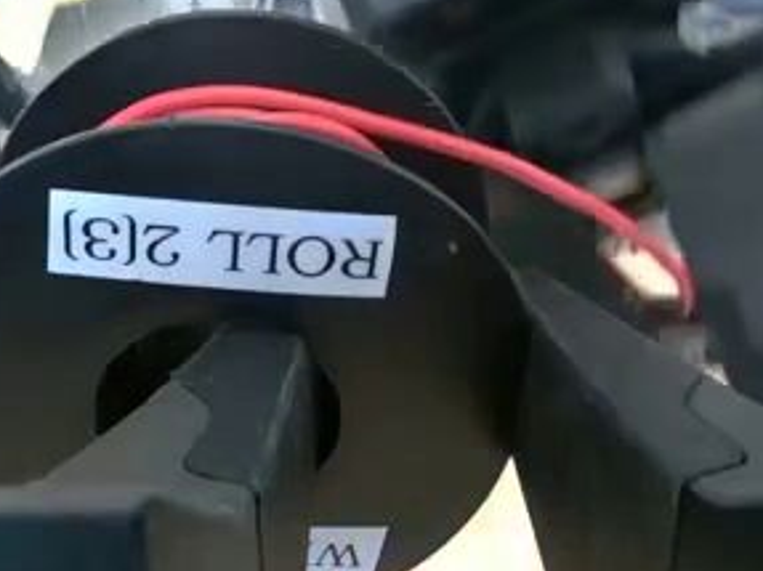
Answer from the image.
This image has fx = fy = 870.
Give me the depth of the labelled flange at [11, 333]. (Unit: mm) Tell me briefly.

Roughly 89 mm from the viewpoint.

What's the span of the white label at [123, 237] along its longest direction, in mm? Answer in a sentence.

I'd put the white label at [123, 237] at 34 mm.

